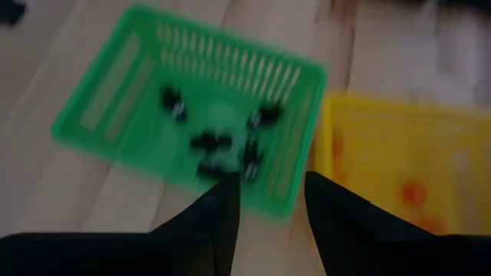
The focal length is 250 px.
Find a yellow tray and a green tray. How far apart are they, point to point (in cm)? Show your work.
Yellow tray: at (404, 152), depth ≈ 22.4 cm
Green tray: at (231, 75), depth ≈ 20.9 cm
Offset across the image ≈ 16.9 cm
Depth offset = 22.4 - 20.9 = 1.5 cm
Distance = sqrt(offset across the image^2 + depth offset^2) = sqrt(16.9^2 + 1.5^2) = 17.0 cm
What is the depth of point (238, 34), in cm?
24.8
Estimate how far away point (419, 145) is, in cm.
22.3
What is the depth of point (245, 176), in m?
0.202
